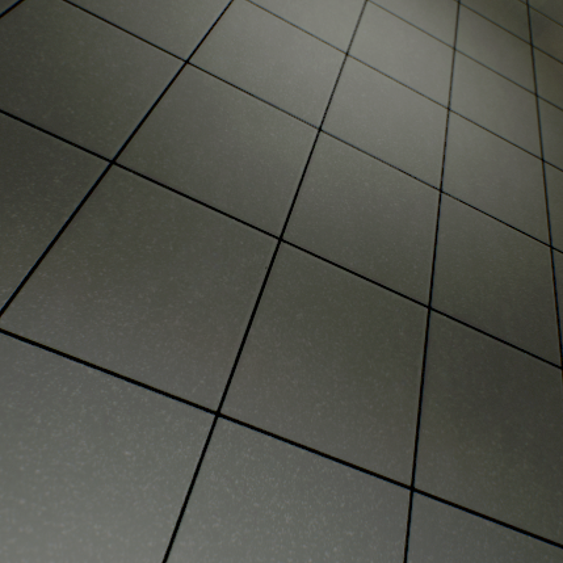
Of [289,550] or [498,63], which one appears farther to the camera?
[498,63]

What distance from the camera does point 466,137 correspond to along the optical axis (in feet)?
5.68

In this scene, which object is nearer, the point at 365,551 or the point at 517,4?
the point at 365,551

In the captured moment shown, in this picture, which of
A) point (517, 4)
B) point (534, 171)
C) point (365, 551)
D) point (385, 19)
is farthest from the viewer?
point (517, 4)

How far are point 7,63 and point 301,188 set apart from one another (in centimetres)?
90

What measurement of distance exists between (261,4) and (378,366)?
4.86 feet

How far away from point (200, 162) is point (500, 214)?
1145mm

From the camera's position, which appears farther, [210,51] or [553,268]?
[553,268]

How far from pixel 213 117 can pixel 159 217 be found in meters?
0.42

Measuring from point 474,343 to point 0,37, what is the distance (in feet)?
5.40

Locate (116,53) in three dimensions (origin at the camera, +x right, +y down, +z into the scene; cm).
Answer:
(-52, -72, 128)

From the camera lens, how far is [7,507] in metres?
0.77

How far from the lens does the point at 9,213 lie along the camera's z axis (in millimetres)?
971

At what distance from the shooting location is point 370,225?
52.7 inches

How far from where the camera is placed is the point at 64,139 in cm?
109

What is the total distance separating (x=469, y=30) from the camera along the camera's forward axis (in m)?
2.16

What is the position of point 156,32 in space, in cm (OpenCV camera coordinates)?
(-42, -85, 137)

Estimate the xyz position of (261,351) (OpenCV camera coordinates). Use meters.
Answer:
(-0.05, 0.17, 1.04)

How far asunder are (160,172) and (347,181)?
0.60 m

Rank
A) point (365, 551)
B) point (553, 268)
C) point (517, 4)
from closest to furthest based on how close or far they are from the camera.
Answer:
point (365, 551), point (553, 268), point (517, 4)

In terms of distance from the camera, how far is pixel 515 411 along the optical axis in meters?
1.23

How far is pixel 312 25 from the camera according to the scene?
1.70 metres

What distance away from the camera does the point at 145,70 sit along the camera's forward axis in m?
1.29
